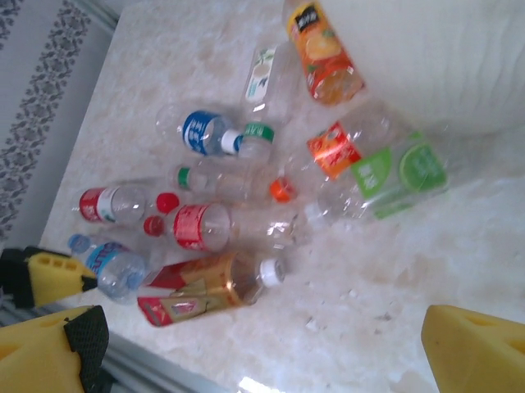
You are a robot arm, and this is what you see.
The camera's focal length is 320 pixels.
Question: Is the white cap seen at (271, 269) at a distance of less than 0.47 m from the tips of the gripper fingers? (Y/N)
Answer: Y.

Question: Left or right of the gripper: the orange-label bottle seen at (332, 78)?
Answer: right

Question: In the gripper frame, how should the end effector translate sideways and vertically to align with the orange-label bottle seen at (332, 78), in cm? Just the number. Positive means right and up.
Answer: [8.1, 3.8]

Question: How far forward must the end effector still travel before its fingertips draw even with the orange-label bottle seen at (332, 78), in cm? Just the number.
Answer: 32.5

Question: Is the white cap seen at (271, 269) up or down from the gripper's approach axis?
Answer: down

